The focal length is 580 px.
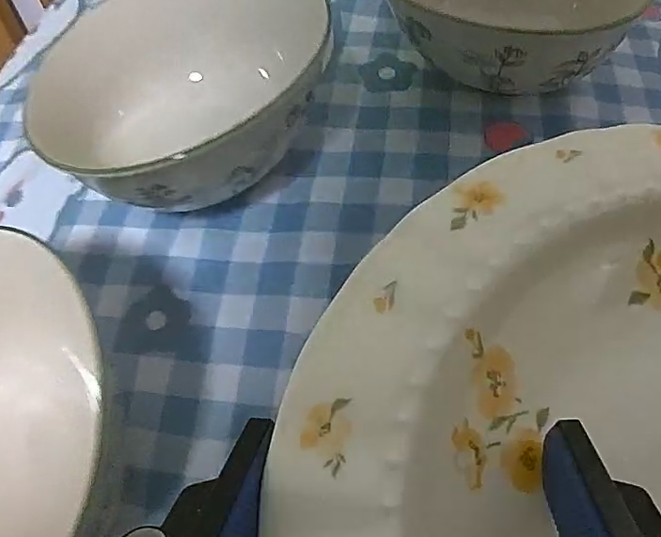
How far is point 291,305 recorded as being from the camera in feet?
0.728

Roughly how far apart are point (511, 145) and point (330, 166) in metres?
0.082

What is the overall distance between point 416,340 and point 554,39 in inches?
5.48

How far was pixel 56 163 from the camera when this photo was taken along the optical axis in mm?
182

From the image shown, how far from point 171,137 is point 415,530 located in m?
0.200

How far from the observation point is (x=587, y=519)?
8.1cm

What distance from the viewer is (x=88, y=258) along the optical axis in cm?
24.8

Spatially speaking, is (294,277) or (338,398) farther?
(294,277)

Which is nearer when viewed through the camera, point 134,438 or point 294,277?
point 134,438

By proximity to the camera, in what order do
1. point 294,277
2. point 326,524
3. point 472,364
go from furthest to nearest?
1. point 294,277
2. point 472,364
3. point 326,524

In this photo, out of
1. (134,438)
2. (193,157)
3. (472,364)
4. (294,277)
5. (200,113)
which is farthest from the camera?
(200,113)

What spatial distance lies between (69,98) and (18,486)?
0.506ft

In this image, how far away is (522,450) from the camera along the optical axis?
11.8 centimetres

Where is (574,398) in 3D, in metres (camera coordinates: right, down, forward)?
(0.056, 0.031, 0.124)

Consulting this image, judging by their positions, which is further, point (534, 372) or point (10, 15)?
point (10, 15)

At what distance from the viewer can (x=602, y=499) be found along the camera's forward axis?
0.260 feet

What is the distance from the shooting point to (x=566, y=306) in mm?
129

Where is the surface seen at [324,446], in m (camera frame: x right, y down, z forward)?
(-0.002, 0.033, 0.103)

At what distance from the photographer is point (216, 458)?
7.70 inches

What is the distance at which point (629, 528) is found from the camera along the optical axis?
0.233 feet

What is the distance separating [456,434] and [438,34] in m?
0.158

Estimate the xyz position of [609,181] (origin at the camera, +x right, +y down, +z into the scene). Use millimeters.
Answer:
(69, -22, 131)

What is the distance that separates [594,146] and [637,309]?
0.145 feet
